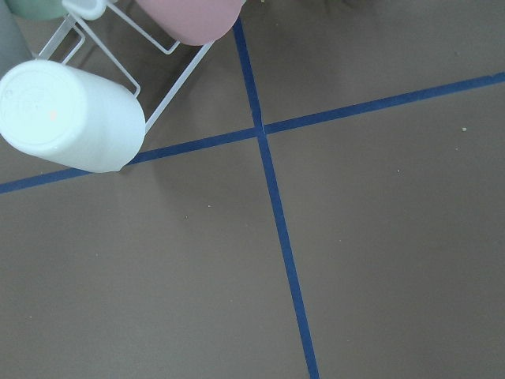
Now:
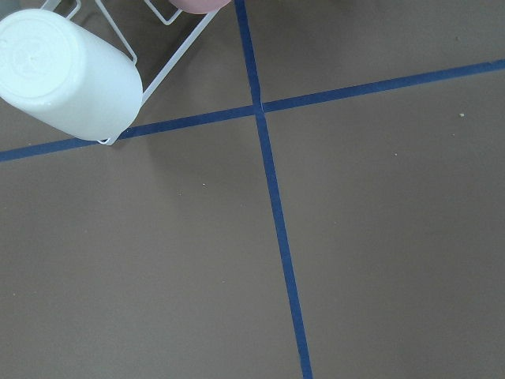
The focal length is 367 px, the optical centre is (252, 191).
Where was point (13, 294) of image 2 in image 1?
[30, 317]
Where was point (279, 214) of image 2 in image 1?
[284, 233]
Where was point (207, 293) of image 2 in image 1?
[215, 313]
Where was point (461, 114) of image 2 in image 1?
[464, 129]
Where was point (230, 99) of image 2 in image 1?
[231, 123]
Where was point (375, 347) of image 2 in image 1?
[384, 363]
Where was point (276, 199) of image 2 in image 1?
[280, 219]
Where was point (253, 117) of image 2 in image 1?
[255, 139]
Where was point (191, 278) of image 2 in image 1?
[199, 298]
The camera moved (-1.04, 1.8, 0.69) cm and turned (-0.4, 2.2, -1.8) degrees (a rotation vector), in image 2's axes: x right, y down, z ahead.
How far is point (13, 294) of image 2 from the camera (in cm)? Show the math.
Same point in image 1: (30, 317)
Lens distortion: small
With the camera's turn undone = (30, 317) rotated by (0.4, -2.2, 1.8) degrees = (7, 310)
Parallax in y = 310 - 294 = 16 px
Pixels from centre = 310 - 191 = 119 px
Depth = (focal length * move down - pixels from centre * move ahead) / parallax = (367 * 1.8 - 119 * 0.69) / 16 = (660.6 - 82.11) / 16 = 578.49 / 16 = 36.2 cm
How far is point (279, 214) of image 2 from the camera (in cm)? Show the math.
Same point in image 1: (284, 233)
Lens distortion: small
With the camera's turn undone = (284, 233) rotated by (0.4, -2.2, 1.8) degrees = (269, 231)
Parallax in y = 231 - 214 = 17 px
Pixels from centre = 231 - 191 = 40 px
Depth = (focal length * move down - pixels from centre * move ahead) / parallax = (367 * 1.8 - 40 * 0.69) / 17 = (660.6 - 27.6) / 17 = 633 / 17 = 37.2 cm
